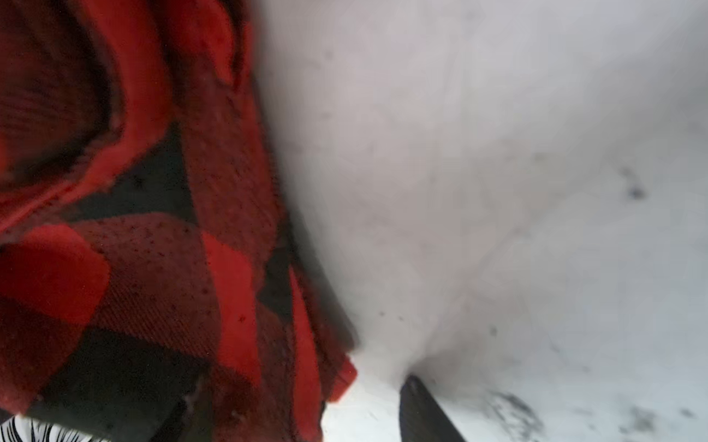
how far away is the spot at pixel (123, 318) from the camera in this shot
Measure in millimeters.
The camera is 94 mm from the spot at pixel (123, 318).
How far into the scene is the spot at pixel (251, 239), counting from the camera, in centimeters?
I'd say 7.1 cm.
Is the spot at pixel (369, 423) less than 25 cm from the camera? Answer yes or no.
Yes.
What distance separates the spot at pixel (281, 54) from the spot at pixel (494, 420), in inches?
Looks like 3.5 in.
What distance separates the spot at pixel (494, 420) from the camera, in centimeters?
The depth is 9.3 cm.
